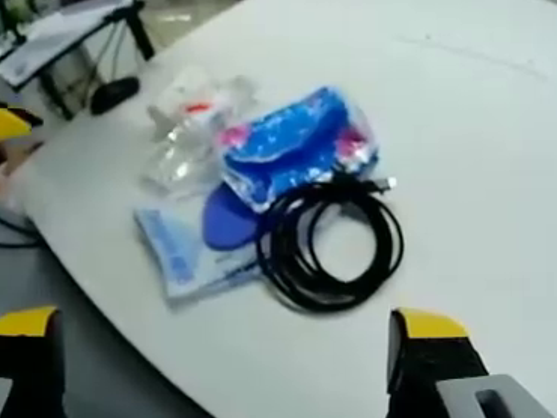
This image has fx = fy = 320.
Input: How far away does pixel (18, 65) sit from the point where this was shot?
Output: 385 millimeters
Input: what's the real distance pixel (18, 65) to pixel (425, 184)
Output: 649 millimeters
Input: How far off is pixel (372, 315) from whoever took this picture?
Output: 216 millimeters
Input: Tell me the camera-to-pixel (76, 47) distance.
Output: 388 millimeters
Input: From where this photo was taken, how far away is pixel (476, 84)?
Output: 355 millimeters
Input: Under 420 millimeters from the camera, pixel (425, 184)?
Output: Yes
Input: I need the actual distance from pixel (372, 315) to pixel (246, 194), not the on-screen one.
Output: 142 millimeters
